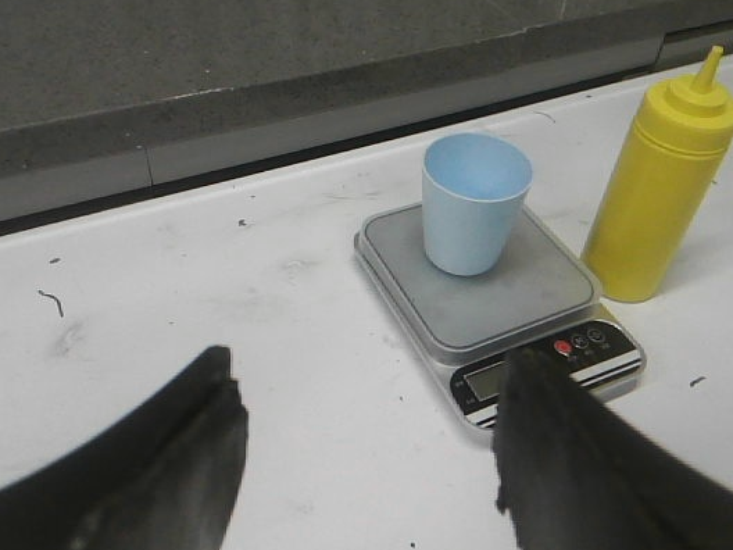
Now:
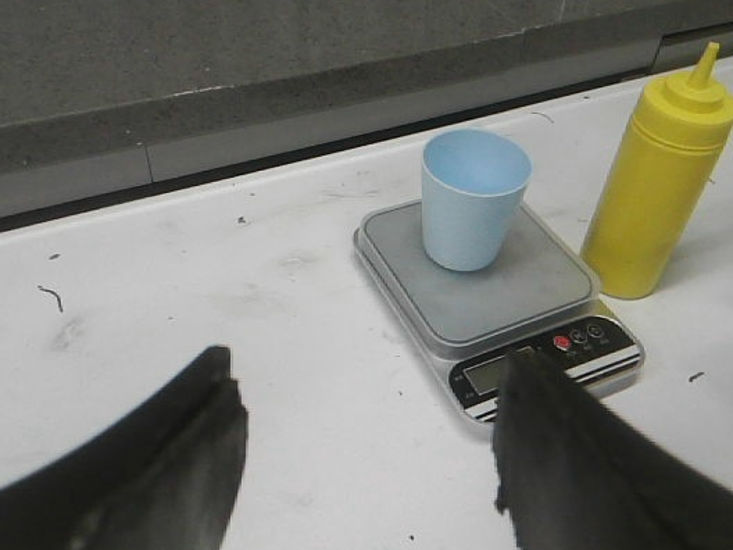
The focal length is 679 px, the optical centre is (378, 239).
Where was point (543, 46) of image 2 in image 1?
[545, 45]
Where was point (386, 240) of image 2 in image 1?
[387, 244]
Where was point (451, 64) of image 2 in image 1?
[453, 64]
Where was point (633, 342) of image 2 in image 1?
[634, 346]
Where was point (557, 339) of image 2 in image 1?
[558, 344]
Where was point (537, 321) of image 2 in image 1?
[539, 326]
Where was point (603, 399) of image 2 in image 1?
[604, 402]
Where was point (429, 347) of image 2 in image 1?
[430, 352]
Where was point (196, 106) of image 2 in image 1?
[196, 108]
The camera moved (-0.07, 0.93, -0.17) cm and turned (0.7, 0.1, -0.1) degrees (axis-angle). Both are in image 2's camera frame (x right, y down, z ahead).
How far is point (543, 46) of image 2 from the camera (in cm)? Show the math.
In image 1: (545, 45)
Lens distortion: small
Corrected for the turn = (545, 45) rotated by (-0.7, -0.1, 0.1) degrees = (544, 54)
Parallax in y = 54 - 46 = 8 px, too small to triangulate
Estimated depth: about 69.4 cm
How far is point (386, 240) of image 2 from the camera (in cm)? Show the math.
In image 1: (387, 244)
Lens distortion: small
Corrected for the turn = (387, 244) rotated by (-0.7, -0.1, 0.1) degrees = (386, 252)
Parallax in y = 252 - 240 = 12 px
Pixels from centre = 252 - 239 = 13 px
Depth = (focal length * move down - pixels from centre * move ahead) / parallax = (679 * 0.93 - 13 * (-0.17)) / 12 = (631.47 - (-2.21)) / 12 = 633.68 / 12 = 52.8 cm
